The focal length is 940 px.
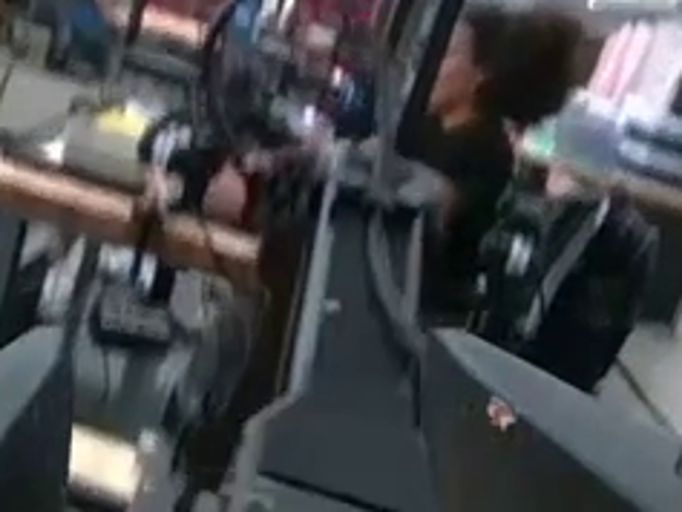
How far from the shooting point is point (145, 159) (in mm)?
1950

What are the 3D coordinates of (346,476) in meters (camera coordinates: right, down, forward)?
(0.000, 0.063, 0.276)

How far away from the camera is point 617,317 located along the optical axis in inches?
76.43

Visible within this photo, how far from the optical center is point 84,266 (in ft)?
9.420

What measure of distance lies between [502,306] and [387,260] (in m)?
1.488

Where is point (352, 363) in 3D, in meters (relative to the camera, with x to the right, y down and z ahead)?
(0.002, 0.036, 0.319)

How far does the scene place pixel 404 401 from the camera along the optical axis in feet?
1.041

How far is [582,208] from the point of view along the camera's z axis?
192.8cm

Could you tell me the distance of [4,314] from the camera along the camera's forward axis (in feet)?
6.543

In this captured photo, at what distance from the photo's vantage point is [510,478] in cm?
8.8

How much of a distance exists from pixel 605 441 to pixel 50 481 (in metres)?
0.050

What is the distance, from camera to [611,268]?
76.27 inches

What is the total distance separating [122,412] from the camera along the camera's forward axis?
8.202ft

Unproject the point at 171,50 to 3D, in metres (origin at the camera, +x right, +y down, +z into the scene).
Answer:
(-0.609, -0.737, 3.266)
